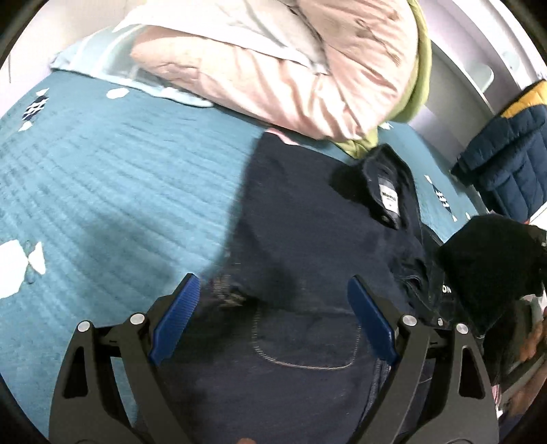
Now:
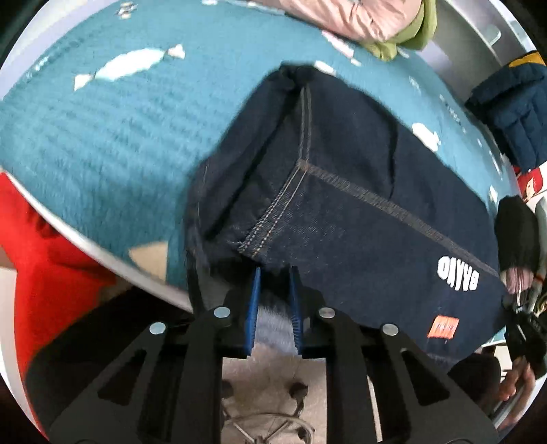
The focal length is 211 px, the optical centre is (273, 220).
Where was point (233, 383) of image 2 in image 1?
out of view
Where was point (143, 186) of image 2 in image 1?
out of view
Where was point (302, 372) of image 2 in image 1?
out of view
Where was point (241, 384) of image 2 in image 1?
out of view
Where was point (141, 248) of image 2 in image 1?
out of view
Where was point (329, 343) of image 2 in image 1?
on the gripper
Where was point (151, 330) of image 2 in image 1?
on the gripper
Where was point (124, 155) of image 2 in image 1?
out of view
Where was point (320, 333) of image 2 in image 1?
on the gripper
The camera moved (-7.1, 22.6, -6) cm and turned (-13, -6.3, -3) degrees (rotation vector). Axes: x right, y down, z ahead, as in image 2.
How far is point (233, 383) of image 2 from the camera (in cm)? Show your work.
In image 1: out of view, so can't triangulate
Depth by eye: about 47.6 cm
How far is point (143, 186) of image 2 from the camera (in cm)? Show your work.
In image 1: out of view, so can't triangulate
Depth by eye: about 14.2 cm
